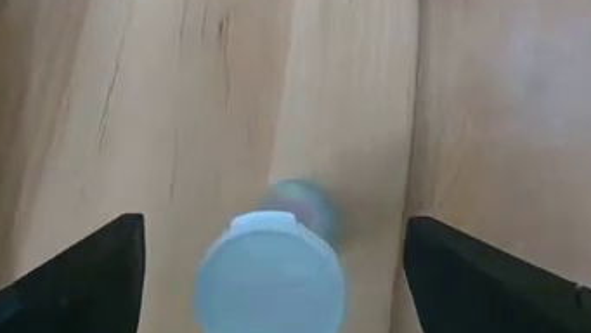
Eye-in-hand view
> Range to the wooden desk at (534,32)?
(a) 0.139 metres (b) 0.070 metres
a
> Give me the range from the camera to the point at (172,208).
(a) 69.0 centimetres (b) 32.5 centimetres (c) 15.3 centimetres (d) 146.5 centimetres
c
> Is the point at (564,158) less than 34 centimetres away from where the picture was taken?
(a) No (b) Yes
b
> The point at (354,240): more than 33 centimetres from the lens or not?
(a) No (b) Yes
a
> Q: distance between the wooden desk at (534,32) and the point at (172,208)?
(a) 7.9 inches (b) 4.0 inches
b
